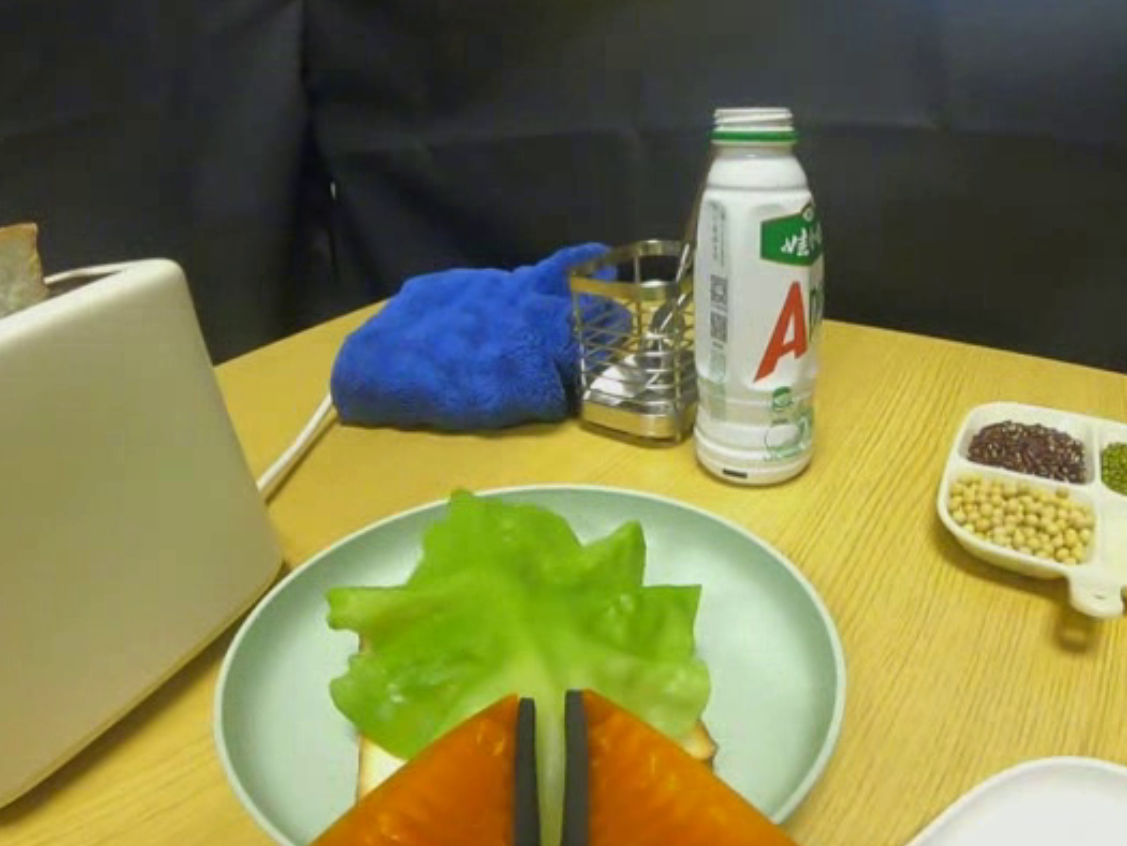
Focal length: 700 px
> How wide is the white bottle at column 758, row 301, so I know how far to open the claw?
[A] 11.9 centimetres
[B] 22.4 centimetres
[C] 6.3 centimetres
[C]
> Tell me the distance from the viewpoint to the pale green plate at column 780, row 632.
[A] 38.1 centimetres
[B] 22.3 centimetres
[B]
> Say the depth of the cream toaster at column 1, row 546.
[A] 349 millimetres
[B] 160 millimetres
[B]
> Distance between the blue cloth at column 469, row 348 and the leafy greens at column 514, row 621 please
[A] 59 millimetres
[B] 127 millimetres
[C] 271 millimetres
[C]
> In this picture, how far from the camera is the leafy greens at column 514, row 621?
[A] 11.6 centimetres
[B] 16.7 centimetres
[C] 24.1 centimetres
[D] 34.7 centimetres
[B]
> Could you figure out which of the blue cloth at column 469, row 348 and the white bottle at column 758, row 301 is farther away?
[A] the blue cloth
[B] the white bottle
[A]
